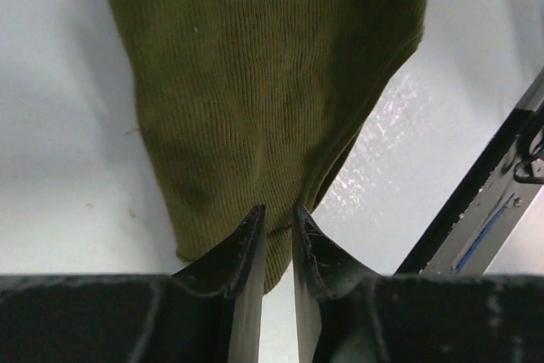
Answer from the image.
- forward end effector travel left to the olive cloth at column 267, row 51 (cm): 6
